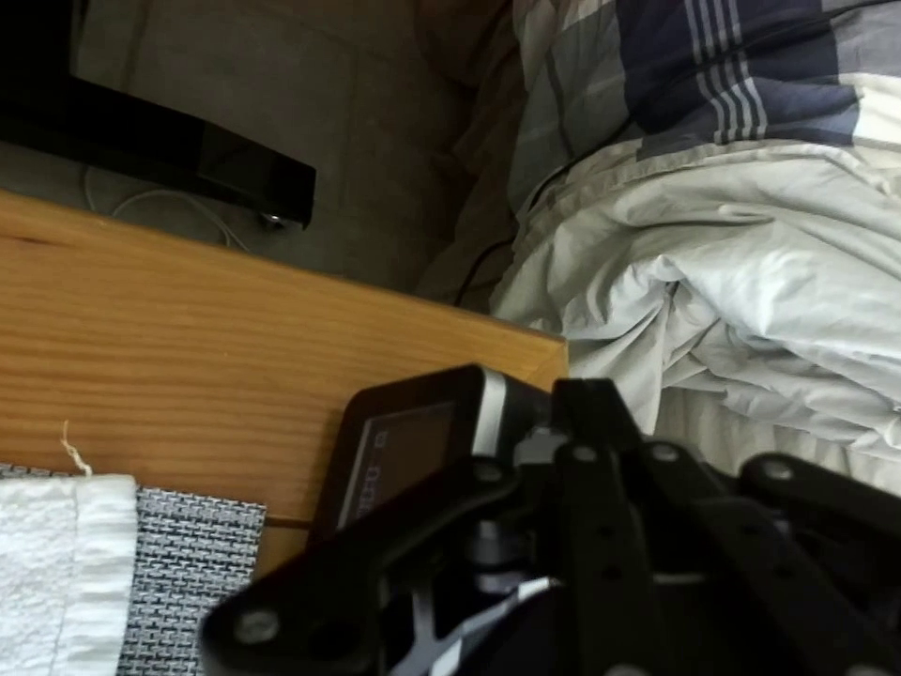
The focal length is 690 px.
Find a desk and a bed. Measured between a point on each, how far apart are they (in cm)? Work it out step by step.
Desk: at (138, 376), depth: about 19.1 cm
Bed: at (750, 281), depth: about 41.3 cm
Offset in the image plane: about 26.6 cm
Depth offset = 41.3 - 19.1 = 22.2 cm
Straight-line distance = sqrt(offset in the image plane^2 + depth offset^2) = sqrt(26.6^2 + 22.2^2) = 34.6 cm
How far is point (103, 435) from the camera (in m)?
0.182
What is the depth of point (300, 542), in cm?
20.1
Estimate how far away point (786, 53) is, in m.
0.509
